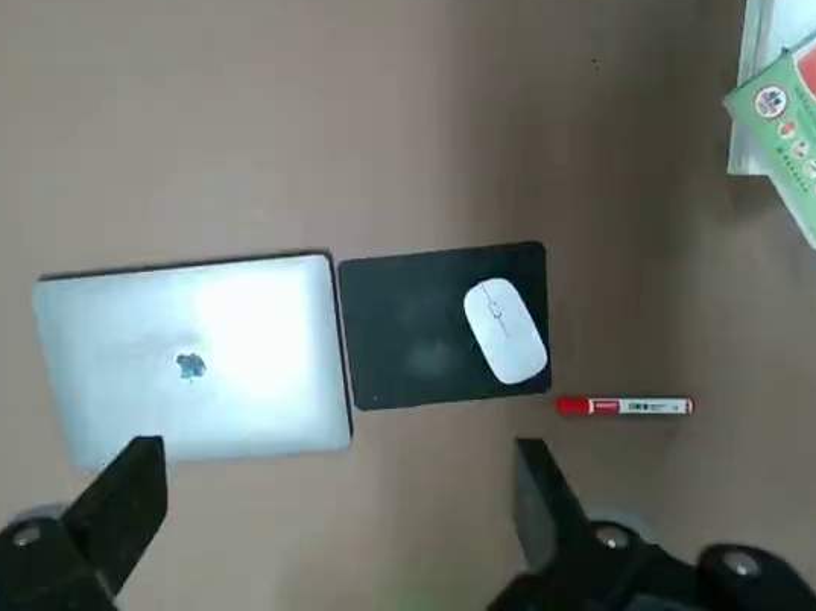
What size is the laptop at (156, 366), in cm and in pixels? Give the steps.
Actual size ~ 30.6 cm
Edge pixels: (50, 376), (341, 350)
Size in pixels = sqrt((341 - 50)**2 + (376 - 350)**2) = 292 px
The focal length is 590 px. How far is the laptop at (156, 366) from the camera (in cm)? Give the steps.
Distance = focal length * actual size / size in pixels = 590 * 30.6 / 292 = 61.8 cm
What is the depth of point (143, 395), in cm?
61.4
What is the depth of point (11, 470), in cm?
64.2
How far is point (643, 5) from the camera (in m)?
0.545
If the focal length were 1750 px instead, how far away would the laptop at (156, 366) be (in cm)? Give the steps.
Distance = focal length * actual size / size in pixels = 1750 * 30.6 / 292 = 183.4 cm
